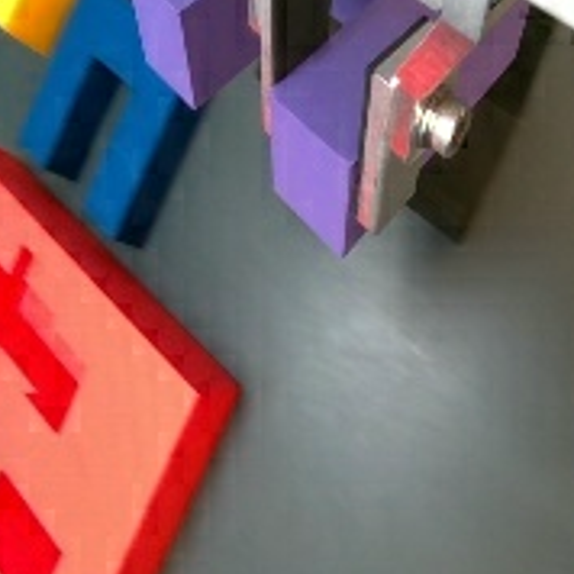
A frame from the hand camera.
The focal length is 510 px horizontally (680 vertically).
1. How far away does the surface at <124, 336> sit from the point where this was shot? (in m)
Somewhere near 0.273 metres.
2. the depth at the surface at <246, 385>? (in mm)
Depth: 305 millimetres.
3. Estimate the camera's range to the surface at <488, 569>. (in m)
About 0.252 metres.
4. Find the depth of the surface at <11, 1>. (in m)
It's roughly 0.346 metres from the lens.
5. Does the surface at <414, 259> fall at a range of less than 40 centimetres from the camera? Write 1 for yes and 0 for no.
1
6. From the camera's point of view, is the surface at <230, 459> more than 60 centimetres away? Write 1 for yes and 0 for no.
0
